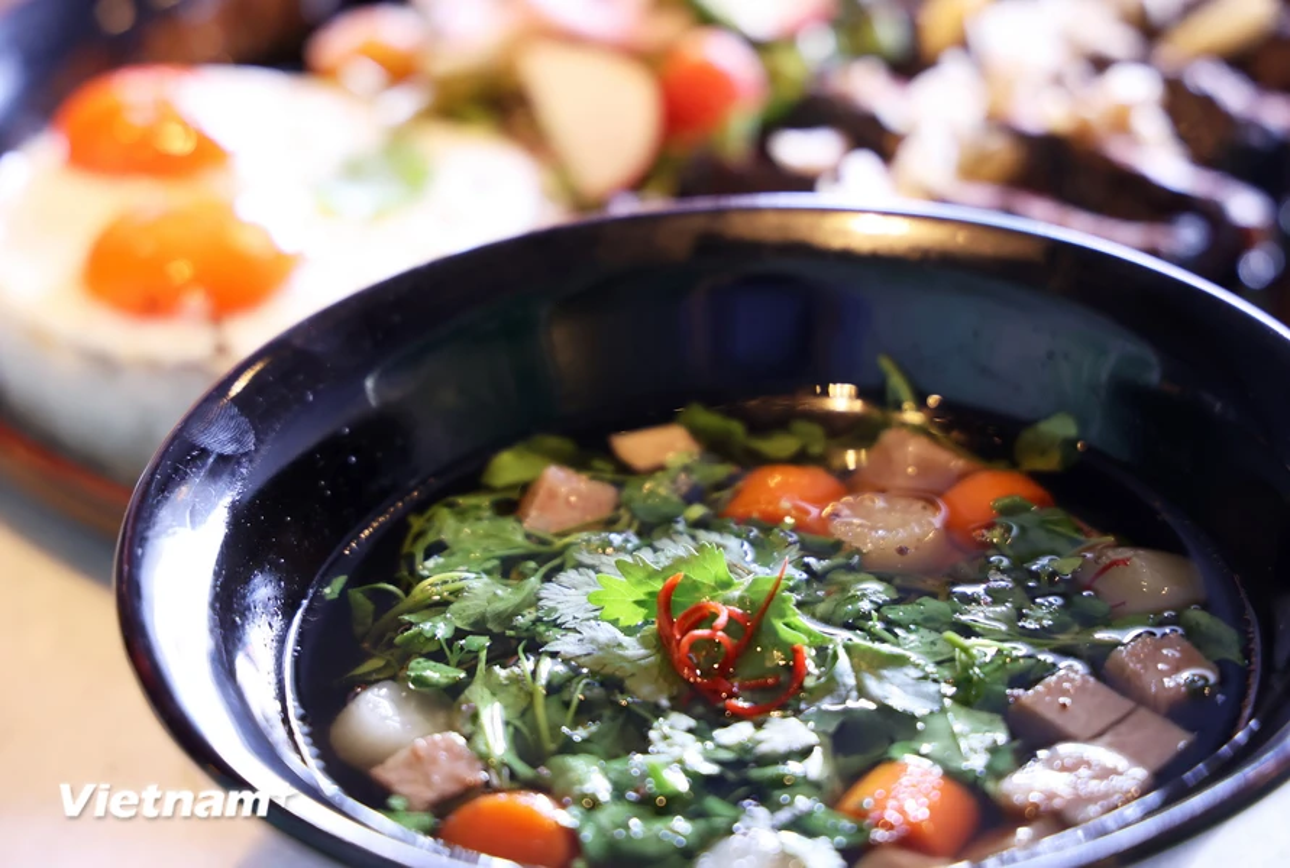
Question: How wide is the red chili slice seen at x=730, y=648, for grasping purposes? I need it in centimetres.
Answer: 2.5

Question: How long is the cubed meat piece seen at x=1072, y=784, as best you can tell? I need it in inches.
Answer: 0.9

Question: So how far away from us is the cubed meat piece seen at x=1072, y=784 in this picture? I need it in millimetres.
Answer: 287

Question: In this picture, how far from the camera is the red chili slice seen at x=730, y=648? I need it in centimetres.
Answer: 30.1

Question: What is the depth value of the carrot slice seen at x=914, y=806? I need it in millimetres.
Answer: 283

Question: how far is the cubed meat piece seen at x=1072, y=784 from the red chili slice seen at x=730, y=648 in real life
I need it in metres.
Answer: 0.057

